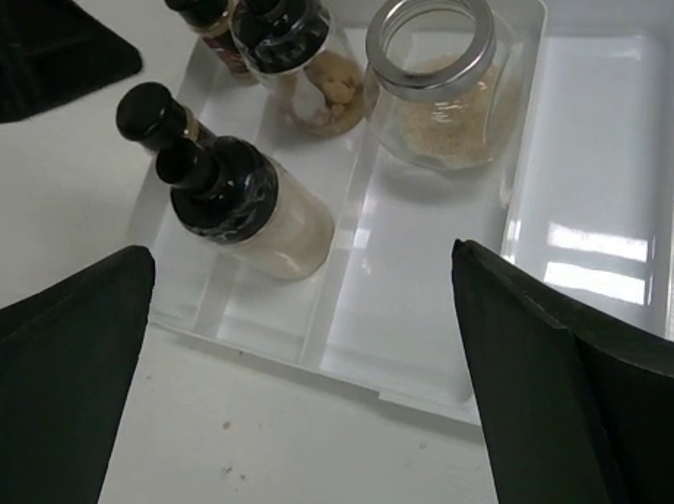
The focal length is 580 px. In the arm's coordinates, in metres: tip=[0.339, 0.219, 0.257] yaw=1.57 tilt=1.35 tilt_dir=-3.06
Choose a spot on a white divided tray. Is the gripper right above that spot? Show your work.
White divided tray: pixel (573, 202)
Spot straight below the gripper: (445, 374)
Error right in the picture ≈ 0.089 m
Error up in the picture ≈ 0.095 m
Picture right, in the arm's axes = (cos(yaw), sin(yaw)) = (cos(1.57), sin(1.57)) = (0.001, 1.000)
Picture up, in the arm's axes = (-sin(yaw), cos(yaw)) = (-1.000, 0.001)
Move = error right · picture right + error up · picture up = 0.089 · (0.001, 1.000) + 0.095 · (-1.000, 0.001) = (-0.095, 0.089) m
Goal = tip + move = (0.339, 0.219) + (-0.095, 0.089) = (0.244, 0.308) m
Length of the move = √((-0.095)² + 0.089²) = 0.130 m
Lined up (within 0.02 m)? 0.130 ≥ 0.02, so no
